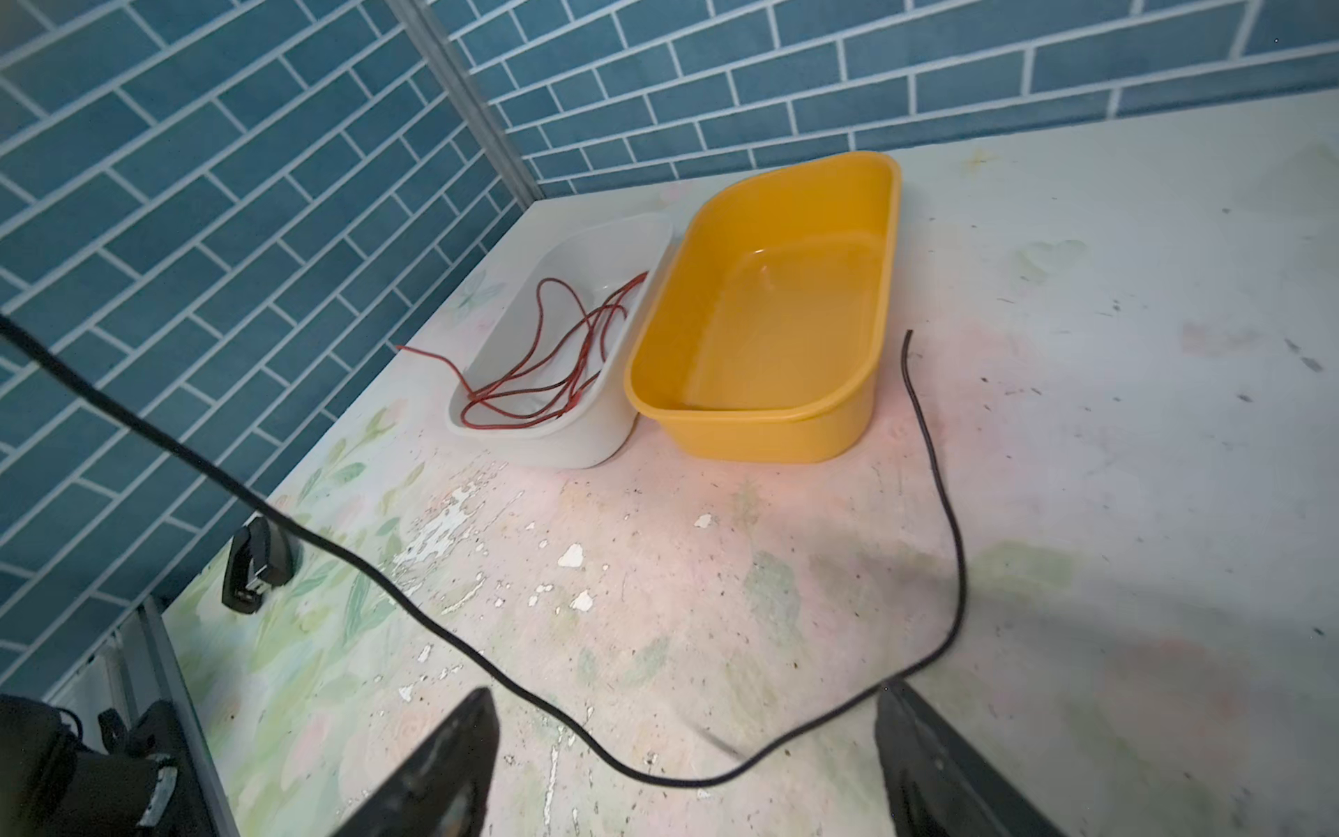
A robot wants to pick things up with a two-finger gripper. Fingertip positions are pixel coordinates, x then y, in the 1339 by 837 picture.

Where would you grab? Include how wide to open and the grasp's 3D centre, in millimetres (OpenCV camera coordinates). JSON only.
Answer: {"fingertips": [[864, 271], [927, 266]], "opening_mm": 39, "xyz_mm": [143, -106, 316]}

